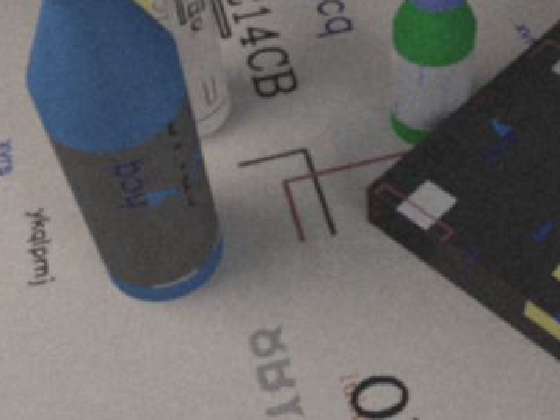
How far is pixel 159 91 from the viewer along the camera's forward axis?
1.162 feet

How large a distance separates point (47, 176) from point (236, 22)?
174 mm

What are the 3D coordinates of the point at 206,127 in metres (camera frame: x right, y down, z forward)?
(-0.045, -0.051, 0.522)

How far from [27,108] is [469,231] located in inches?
11.91

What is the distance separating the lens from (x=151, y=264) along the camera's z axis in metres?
0.434

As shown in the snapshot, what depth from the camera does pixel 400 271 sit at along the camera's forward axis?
46.2 cm

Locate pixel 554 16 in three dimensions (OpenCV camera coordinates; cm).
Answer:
(18.6, -13.1, 57.1)

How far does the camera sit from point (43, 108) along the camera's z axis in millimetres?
353

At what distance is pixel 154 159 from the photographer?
37.7 cm

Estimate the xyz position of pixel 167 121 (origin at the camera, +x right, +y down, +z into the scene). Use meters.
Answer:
(-0.049, -0.038, 0.369)

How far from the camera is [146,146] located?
36.9cm

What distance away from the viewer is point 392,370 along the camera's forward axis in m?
0.429

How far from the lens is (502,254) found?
0.425m

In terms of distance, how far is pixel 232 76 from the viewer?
0.563 meters
